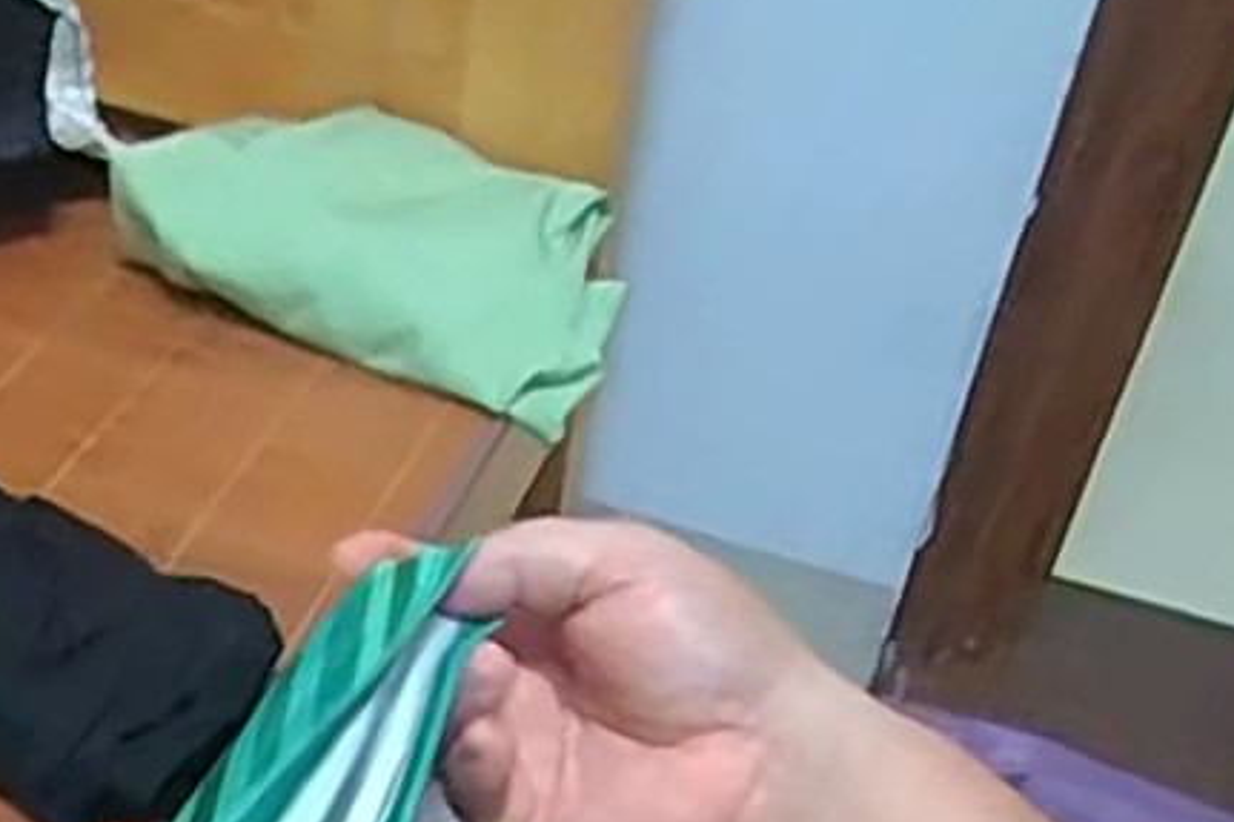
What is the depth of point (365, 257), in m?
0.80
